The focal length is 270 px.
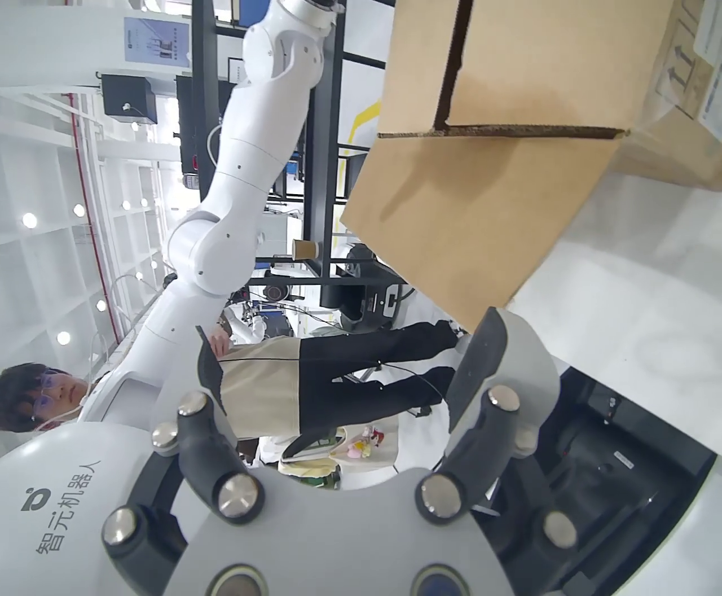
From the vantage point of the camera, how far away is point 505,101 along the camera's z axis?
16.8 cm

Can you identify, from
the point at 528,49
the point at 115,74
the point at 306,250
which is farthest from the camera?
the point at 115,74

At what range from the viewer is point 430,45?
24.1 cm

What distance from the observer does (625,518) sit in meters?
0.51

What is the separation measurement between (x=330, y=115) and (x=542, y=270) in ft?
2.20

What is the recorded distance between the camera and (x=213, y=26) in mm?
689

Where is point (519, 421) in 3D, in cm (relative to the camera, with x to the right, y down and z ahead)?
(4.8, 3.5, 7.6)

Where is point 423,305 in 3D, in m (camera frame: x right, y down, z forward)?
(0.394, 0.044, 1.518)

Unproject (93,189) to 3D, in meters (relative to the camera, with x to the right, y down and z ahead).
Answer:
(-3.697, -1.589, 3.698)

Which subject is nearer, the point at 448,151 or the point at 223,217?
the point at 448,151

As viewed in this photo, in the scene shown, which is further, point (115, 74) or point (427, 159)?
point (115, 74)

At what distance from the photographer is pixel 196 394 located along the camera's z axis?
0.264 ft

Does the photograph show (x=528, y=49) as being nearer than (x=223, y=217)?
Yes

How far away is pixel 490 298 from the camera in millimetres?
168

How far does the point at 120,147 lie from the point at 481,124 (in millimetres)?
5319

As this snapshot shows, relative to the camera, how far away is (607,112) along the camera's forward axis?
0.383 feet

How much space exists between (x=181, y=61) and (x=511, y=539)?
3.74 meters

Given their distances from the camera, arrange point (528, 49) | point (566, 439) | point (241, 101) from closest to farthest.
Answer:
1. point (528, 49)
2. point (241, 101)
3. point (566, 439)

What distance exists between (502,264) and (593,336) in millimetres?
201

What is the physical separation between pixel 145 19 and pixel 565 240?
3791 millimetres

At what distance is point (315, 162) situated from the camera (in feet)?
2.97

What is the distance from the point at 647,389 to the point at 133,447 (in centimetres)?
49.2

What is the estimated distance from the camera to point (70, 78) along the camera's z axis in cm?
228.1
